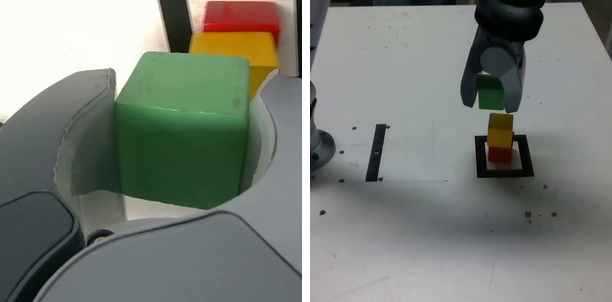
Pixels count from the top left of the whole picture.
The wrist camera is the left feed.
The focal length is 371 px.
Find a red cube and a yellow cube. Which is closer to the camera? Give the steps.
Red cube: at (243, 14), depth: about 20.7 cm
Yellow cube: at (237, 48), depth: about 18.3 cm
Depths: 18.3 < 20.7
Answer: yellow cube
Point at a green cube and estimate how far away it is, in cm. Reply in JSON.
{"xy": [186, 128], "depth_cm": 10.5}
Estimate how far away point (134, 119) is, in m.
0.108
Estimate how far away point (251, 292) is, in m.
0.051
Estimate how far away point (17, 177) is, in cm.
7.8
